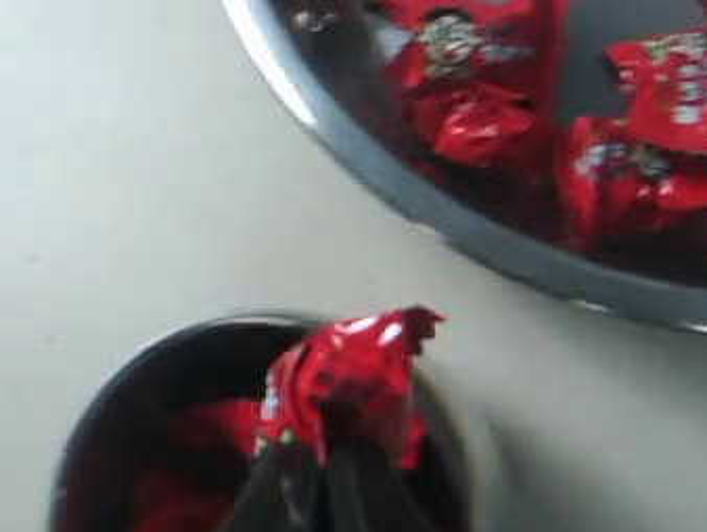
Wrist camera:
I want to know how far the point at (582, 99) is from the camera. I need it in centimeters. 23.1 cm
I want to know how far the point at (687, 501) is from the camera. I need it in centimeters. 21.6 cm
I want to know how far the point at (680, 241) is from the camera. I need it in centimeters. 21.3 cm
